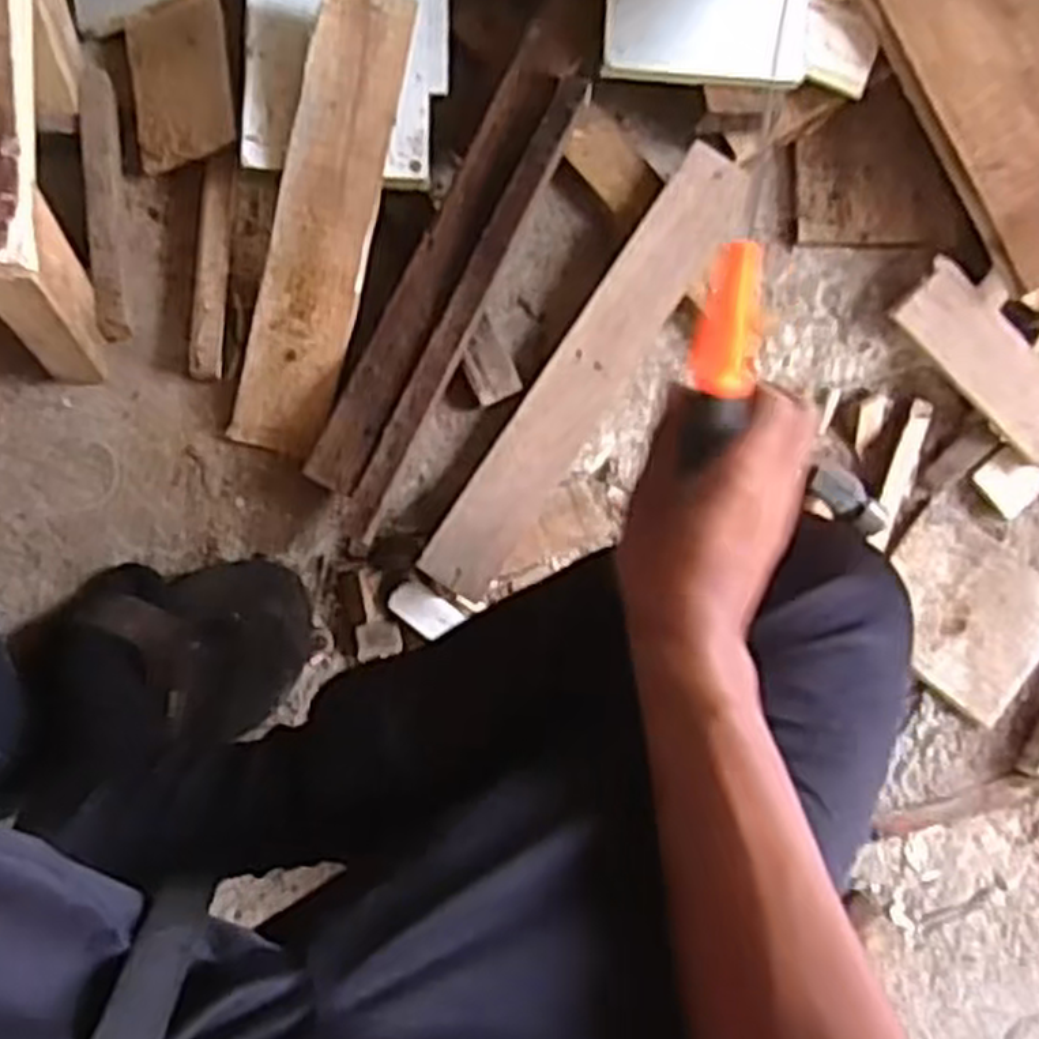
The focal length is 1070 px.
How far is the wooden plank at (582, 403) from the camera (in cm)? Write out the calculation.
Edges: (734, 160), (450, 596)
True size ≈ 35.0 cm
Size in the image = √((734 − 450)² + (596 − 160)²) = 520 px
Distance from the camera = focal length × true size ÷ size in the image = 1070 × 35.0 ÷ 520 = 72.0 cm
